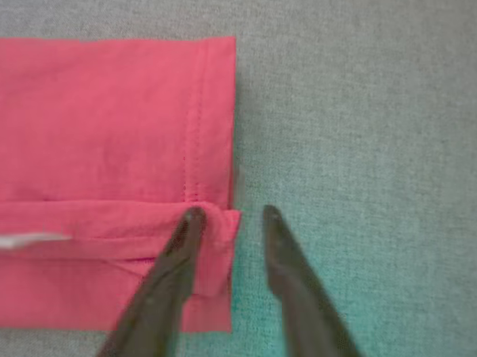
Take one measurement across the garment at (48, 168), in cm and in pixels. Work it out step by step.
True span ~ 12.7 cm
Edges: (48, 40), (48, 327)
Span in the image = 327 - 40 = 287 px
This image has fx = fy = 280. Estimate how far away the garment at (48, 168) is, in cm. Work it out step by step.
Distance from the camera = focal length * true span / span in the image = 280 * 12.7 / 287 = 12.4 cm
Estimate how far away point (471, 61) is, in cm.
13.9
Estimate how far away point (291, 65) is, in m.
0.137
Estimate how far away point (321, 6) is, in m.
0.145
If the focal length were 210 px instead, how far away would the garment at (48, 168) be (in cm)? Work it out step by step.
Distance from the camera = focal length * true span / span in the image = 210 * 12.7 / 287 = 9.3 cm
